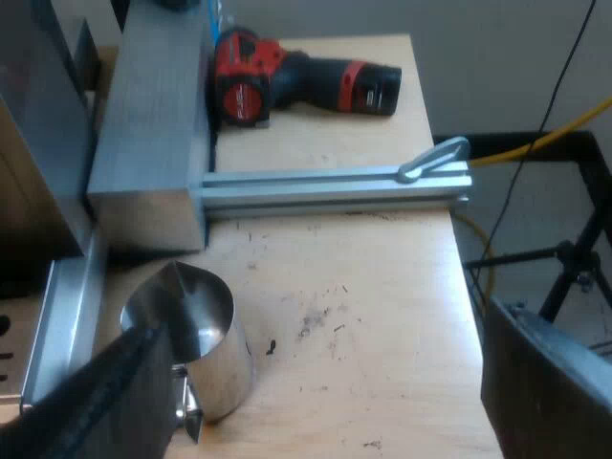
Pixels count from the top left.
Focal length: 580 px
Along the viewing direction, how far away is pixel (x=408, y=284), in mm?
496mm

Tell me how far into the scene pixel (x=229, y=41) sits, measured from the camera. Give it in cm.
59.8cm

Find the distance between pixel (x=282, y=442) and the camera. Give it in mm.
416mm

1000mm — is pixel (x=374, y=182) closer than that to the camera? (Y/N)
Y

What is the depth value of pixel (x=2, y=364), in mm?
391mm

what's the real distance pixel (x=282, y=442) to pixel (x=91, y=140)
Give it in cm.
28.8cm

